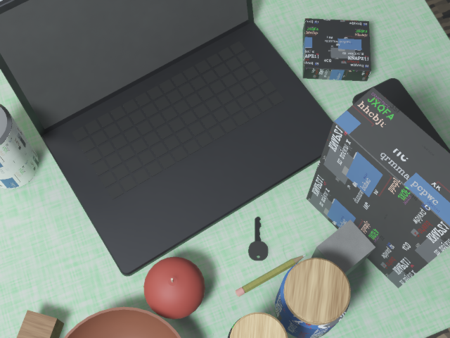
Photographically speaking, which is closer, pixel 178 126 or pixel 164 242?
pixel 164 242

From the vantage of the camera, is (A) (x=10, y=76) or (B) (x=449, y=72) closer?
(A) (x=10, y=76)

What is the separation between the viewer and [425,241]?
0.63m

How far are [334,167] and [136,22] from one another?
0.31 m

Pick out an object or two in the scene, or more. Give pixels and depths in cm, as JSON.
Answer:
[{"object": "jar", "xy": [312, 298], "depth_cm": 65.9}, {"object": "pencil", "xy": [268, 276], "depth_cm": 76.5}]

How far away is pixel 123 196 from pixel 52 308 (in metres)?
0.16

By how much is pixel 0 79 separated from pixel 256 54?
1.168 ft

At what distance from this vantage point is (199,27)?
2.793 ft

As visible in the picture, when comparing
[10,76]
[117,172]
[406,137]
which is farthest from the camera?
[117,172]

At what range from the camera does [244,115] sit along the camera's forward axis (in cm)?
84.3

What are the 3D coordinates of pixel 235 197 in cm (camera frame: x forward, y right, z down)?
(79.9, 1.4, 3.6)

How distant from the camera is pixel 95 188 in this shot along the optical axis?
803 mm

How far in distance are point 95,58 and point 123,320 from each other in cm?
31.9

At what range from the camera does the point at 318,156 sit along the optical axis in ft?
2.70

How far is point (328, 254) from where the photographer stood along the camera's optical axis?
0.72 meters

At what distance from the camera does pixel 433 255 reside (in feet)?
2.08

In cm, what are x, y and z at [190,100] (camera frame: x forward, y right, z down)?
(85.2, -4.6, -9.2)

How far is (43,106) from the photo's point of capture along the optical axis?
79.8 cm
